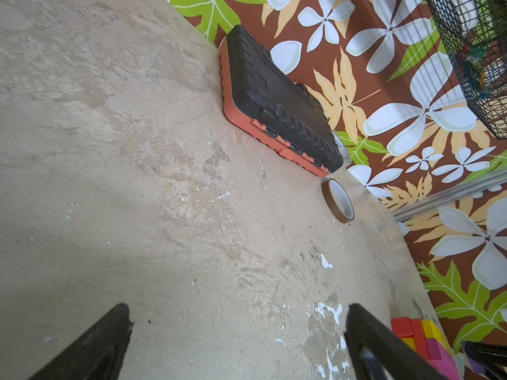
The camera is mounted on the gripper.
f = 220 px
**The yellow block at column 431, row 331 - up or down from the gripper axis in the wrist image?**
Down

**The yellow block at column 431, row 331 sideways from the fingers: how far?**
Right: 31.1 centimeters

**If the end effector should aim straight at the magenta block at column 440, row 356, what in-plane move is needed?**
Right: 30.1 centimeters, down: 25.8 centimeters

